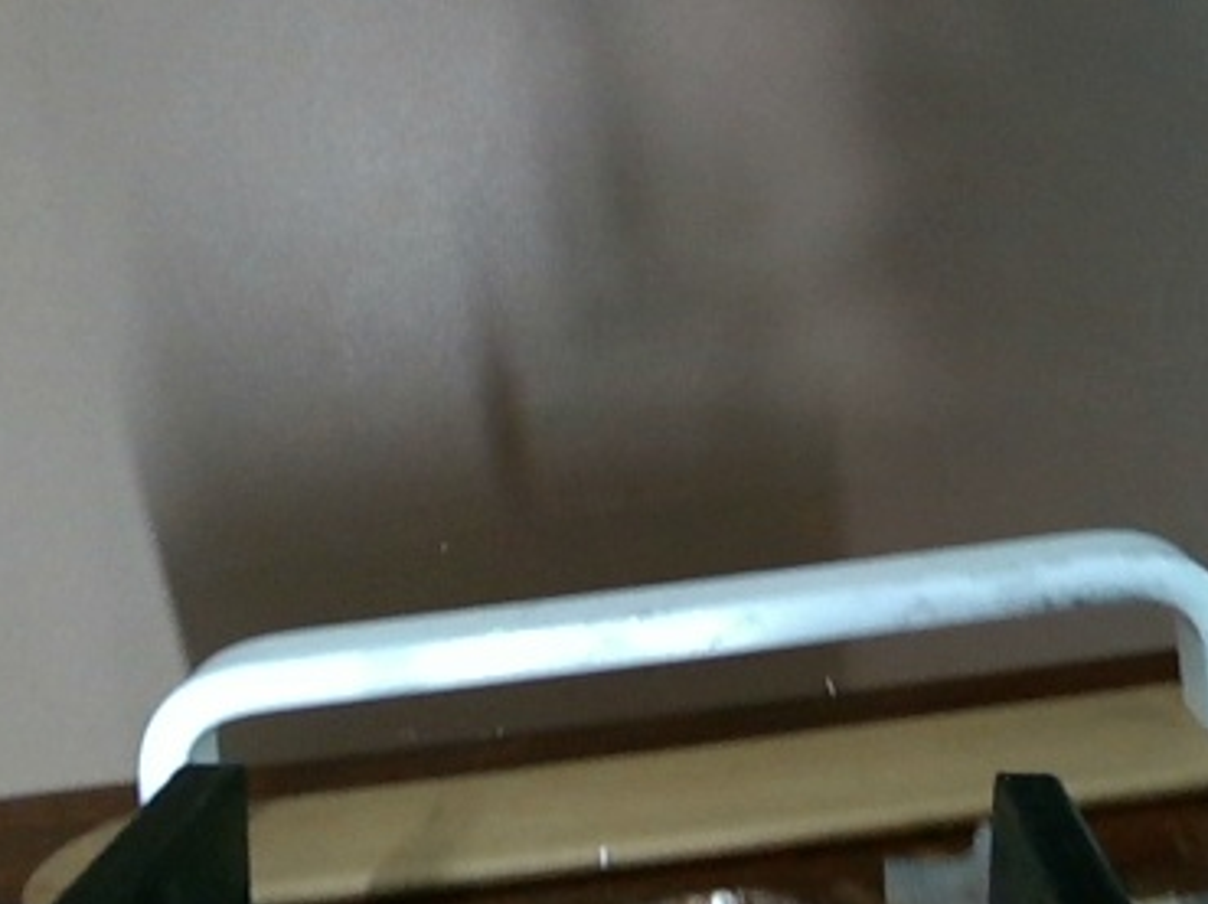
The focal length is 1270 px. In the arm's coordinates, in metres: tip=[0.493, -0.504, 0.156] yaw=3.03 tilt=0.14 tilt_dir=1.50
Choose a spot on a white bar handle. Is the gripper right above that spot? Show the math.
White bar handle: at (706, 634)
Spot straight below the gripper: (657, 416)
Gap right in the image ≈ 0.012 m
Gap up in the image ≈ 0.011 m (as if seen from straight overhead; perspective puts the point's pixel below the landing spot)
Image right, in the arm's axes = (cos(yaw), sin(yaw)) = (cos(3.03), sin(3.03)) = (-0.994, 0.111)
Image up, in the arm's axes = (-sin(yaw), cos(yaw)) = (-0.111, -0.994)
Move = gap right × image right + gap up × image up = 0.012 × (-0.994, 0.111) + 0.011 × (-0.111, -0.994) = (-0.013, -0.010) m
New position = tip + move = (0.493, -0.504) + (-0.013, -0.010) = (0.480, -0.514) m
Length of the move = √((-0.013)² + (-0.010)²) = 0.016 m
Lined up (within 0.02 m)? 0.016 < 0.02, so yes
